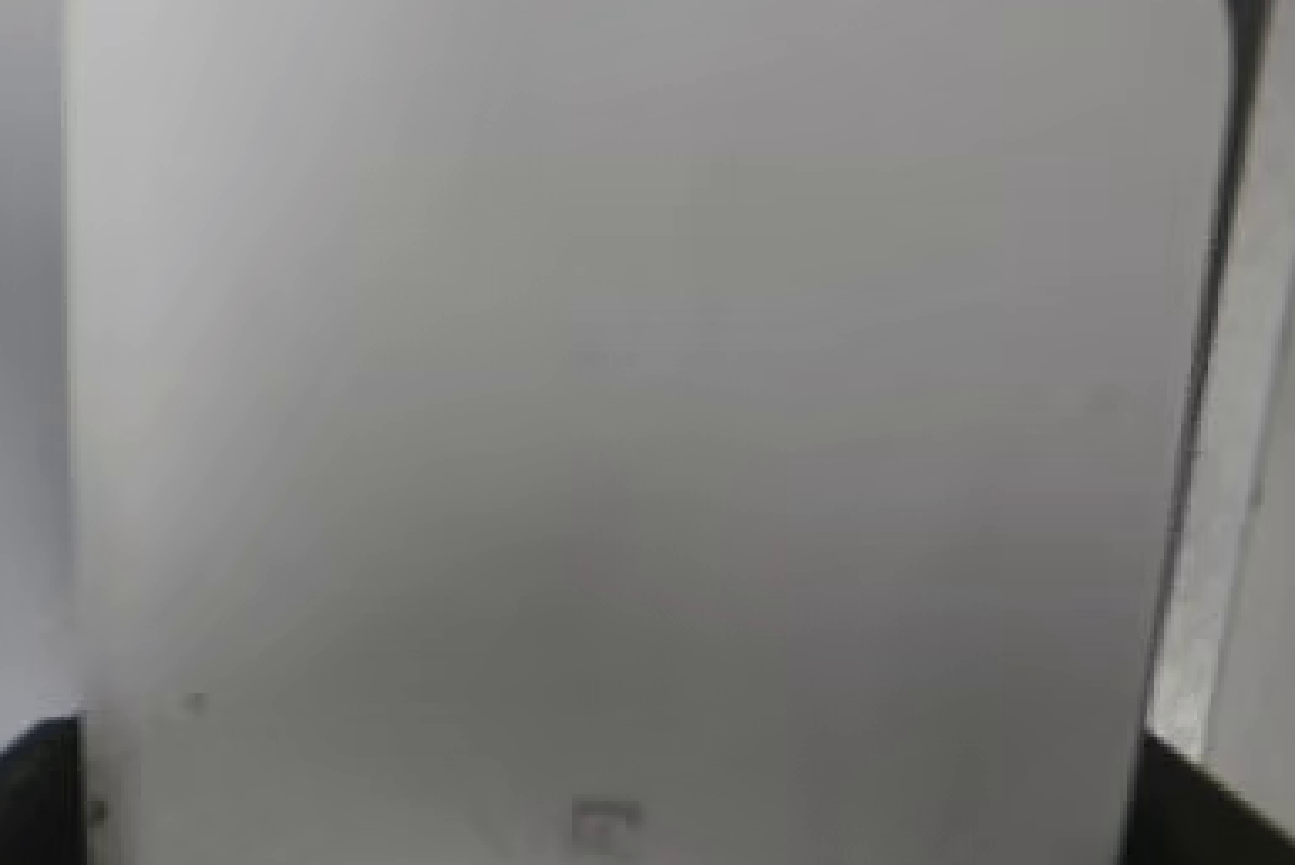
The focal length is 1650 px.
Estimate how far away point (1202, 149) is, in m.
0.089
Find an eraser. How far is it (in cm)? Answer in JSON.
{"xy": [623, 570], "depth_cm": 9.5}
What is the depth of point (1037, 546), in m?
0.094
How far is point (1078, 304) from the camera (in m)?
0.091
